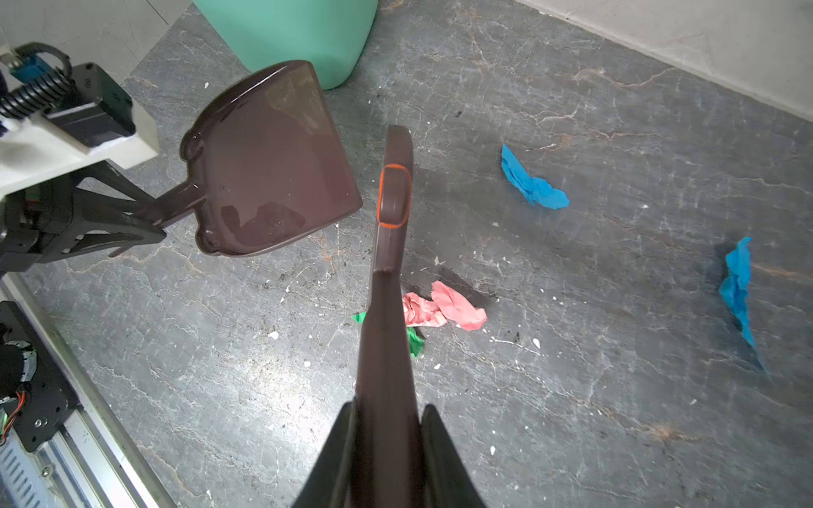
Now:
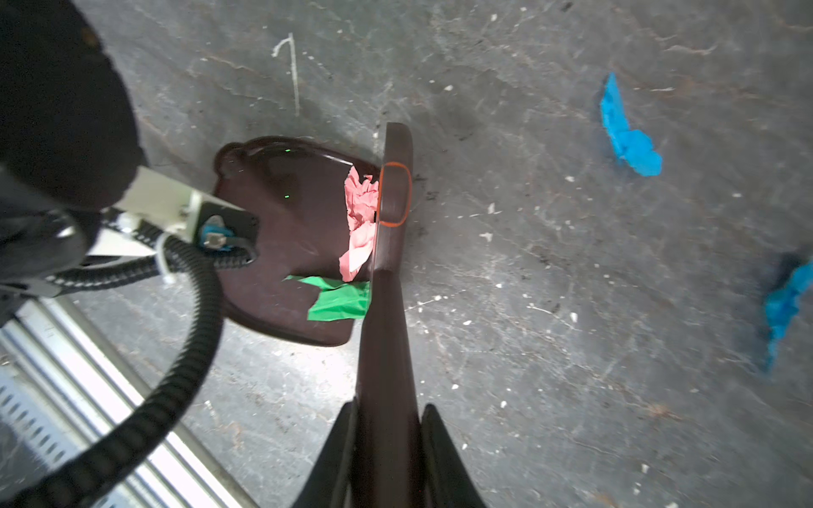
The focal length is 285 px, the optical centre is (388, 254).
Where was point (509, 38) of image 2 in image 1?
[422, 142]
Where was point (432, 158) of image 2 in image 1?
hidden
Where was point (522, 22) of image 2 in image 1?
[429, 130]
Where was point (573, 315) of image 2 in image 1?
[535, 341]
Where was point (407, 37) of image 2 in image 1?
[352, 158]
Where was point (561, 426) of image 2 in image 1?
[562, 468]
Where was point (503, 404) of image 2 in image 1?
[493, 450]
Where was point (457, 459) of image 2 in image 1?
on the gripper
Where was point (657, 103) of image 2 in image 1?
[547, 156]
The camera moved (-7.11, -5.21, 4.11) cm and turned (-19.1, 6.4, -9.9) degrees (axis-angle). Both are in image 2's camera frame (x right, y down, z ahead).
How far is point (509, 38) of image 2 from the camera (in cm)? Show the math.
Same point in image 1: (422, 142)
Lens distortion: small, but non-square pixels can throw off triangulation
Depth ≈ 25.8 cm
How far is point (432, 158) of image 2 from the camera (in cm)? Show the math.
Same point in image 1: hidden, so can't triangulate
Depth ≈ 26.8 cm
